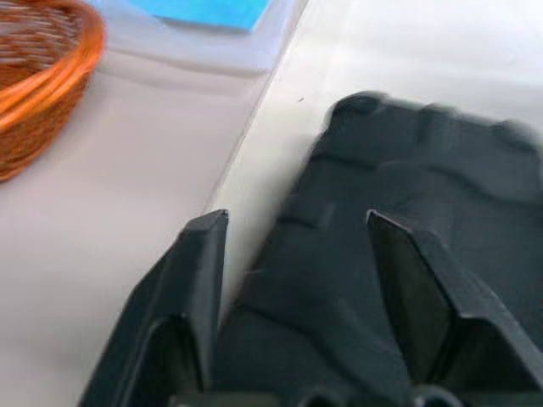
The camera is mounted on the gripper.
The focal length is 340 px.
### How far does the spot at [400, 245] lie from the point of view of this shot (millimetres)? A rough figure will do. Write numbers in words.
seventy-eight millimetres

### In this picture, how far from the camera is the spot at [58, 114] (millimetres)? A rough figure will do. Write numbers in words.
one hundred ninety-eight millimetres

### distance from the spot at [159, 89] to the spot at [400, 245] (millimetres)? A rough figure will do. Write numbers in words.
two hundred thirty-two millimetres

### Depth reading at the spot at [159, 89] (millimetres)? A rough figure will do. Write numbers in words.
two hundred fifty-four millimetres

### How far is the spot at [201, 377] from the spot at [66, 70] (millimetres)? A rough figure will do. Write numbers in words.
one hundred eighty-nine millimetres

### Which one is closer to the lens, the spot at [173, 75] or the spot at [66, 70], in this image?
the spot at [66, 70]

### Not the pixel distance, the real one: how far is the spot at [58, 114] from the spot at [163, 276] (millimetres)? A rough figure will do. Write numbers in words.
one hundred eighty-three millimetres

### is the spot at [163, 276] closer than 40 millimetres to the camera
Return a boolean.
false

